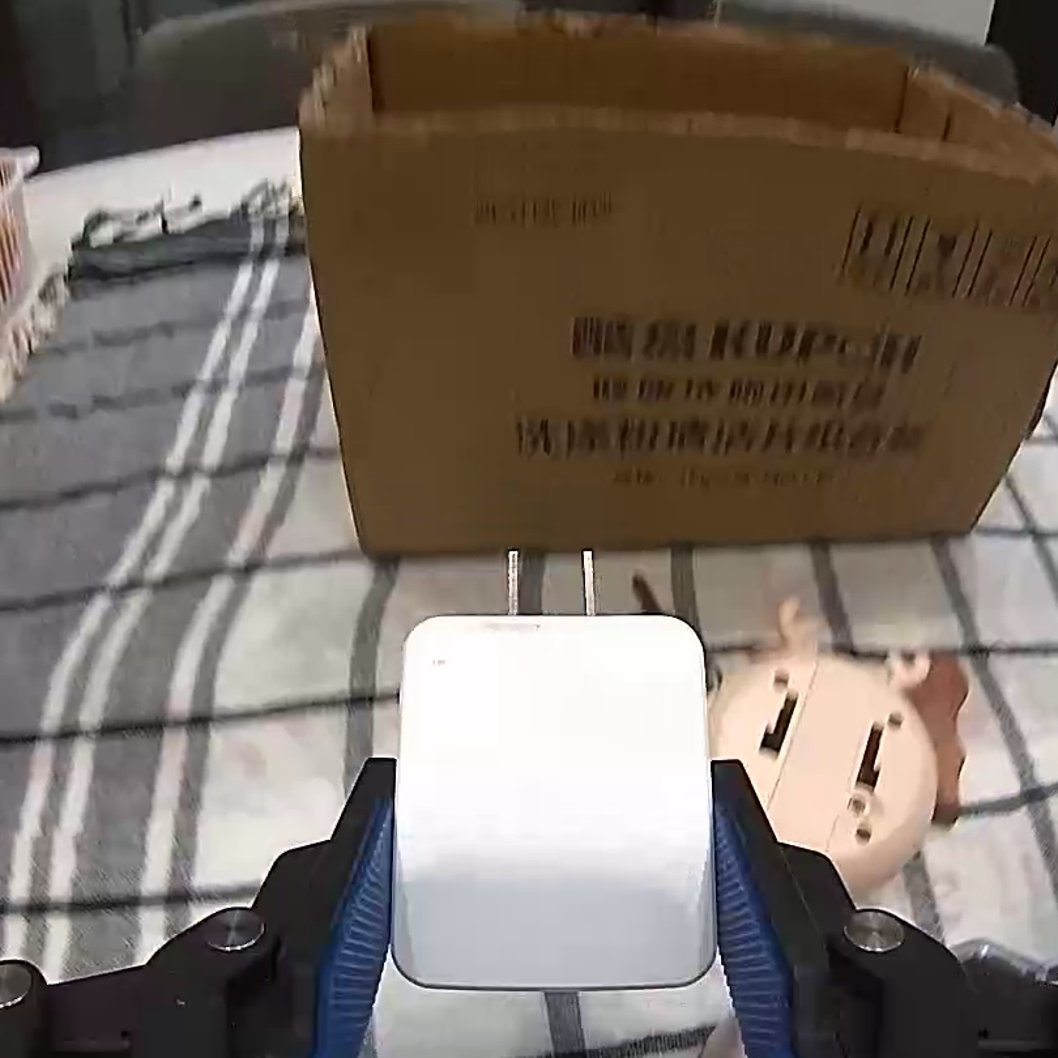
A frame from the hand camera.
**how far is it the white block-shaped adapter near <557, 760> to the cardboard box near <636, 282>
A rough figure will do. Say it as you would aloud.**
Five inches.

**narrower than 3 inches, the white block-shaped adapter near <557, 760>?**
Yes.

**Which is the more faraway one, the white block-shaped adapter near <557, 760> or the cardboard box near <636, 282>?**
The cardboard box.

